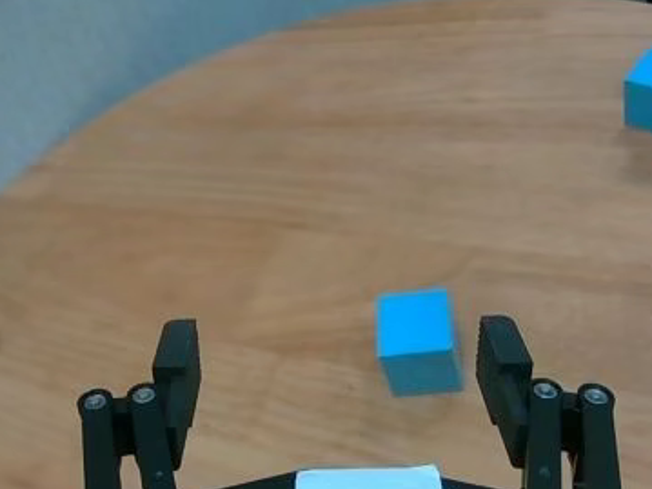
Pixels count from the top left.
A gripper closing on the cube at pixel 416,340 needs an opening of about 0.032 m.
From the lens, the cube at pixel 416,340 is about 0.283 m away.
